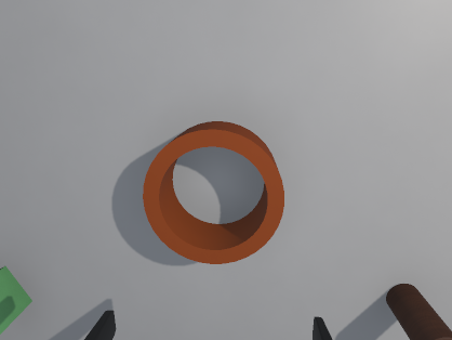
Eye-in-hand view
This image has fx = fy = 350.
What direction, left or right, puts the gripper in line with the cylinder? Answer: Right, as far as I can tell.
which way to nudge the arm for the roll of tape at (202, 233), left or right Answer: I'm going with left.
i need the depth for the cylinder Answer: 25.1 cm from the camera.
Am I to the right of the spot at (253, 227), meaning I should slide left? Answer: no
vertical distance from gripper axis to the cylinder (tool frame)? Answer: That's 8.8 cm down, gripper frame.
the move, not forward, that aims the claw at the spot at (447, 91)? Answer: Correction is 16.0 cm to the right and 7.5 cm up.
